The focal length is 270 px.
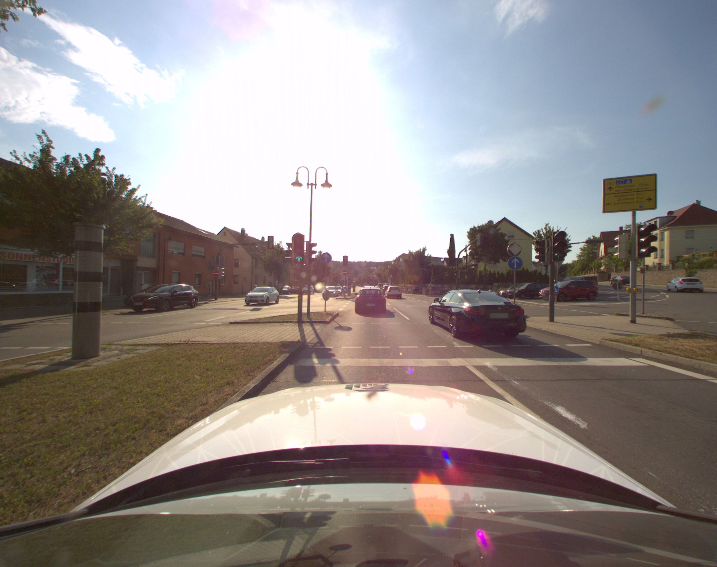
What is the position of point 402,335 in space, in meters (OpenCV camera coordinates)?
(1.16, 1.59, 8.13)

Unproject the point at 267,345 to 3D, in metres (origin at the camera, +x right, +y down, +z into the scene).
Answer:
(-2.20, 1.44, 6.14)

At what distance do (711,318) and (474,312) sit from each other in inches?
451

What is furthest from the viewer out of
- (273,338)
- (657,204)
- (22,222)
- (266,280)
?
(266,280)

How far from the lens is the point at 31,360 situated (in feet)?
16.8

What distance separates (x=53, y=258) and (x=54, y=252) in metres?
0.33

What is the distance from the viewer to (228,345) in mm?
6232

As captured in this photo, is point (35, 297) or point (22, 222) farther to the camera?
point (35, 297)

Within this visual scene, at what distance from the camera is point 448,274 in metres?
39.0

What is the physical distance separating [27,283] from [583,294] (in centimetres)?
3824

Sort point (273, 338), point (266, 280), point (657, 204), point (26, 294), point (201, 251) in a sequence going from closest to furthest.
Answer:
point (273, 338)
point (657, 204)
point (26, 294)
point (201, 251)
point (266, 280)

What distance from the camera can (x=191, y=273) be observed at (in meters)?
29.7

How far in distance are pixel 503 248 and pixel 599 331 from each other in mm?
30665

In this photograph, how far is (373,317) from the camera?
42.2 feet

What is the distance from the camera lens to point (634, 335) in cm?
689

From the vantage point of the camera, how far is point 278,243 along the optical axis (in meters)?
45.2

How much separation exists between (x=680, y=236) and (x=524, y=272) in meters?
28.4

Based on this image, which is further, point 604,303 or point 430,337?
point 604,303

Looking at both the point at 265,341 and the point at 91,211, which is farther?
the point at 91,211

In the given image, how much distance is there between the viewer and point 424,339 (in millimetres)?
7592

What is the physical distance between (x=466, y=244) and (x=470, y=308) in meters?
32.2

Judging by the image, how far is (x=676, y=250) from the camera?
42.1 metres

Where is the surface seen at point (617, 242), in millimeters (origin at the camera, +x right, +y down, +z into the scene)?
(62985, -9598, 66566)
